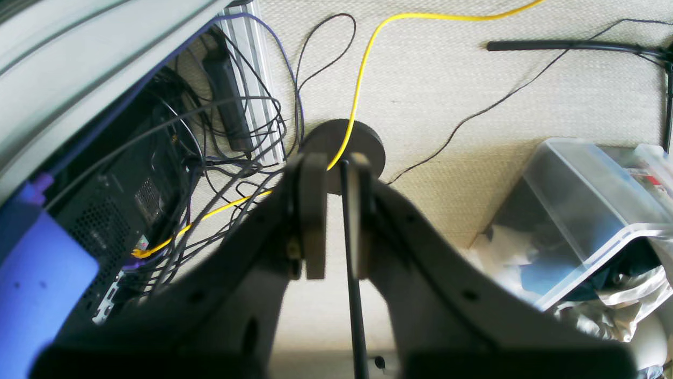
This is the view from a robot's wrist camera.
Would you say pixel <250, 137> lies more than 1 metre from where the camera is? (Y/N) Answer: N
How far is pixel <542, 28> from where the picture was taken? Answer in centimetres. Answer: 55.9 centimetres or so.
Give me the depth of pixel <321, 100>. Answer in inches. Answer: Depth: 25.5 inches.
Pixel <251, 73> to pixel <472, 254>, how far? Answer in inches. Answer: I'd say 36.0 inches.
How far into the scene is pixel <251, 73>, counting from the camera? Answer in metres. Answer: Somewhere near 0.568 metres.
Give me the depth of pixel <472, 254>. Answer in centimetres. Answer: 103.6 centimetres.
